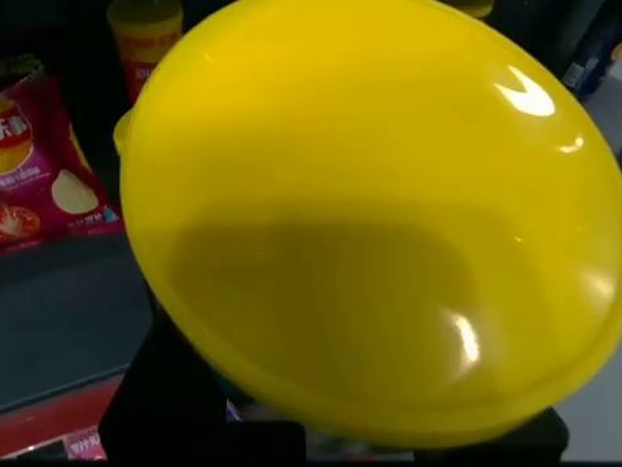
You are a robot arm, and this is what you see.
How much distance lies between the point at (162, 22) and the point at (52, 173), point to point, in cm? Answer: 18.4 cm
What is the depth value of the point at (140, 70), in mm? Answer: 410 mm
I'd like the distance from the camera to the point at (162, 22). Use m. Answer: 0.386 m
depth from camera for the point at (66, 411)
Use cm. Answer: 35.3 cm
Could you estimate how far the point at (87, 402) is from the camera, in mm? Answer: 358 mm
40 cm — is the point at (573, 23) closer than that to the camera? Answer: no
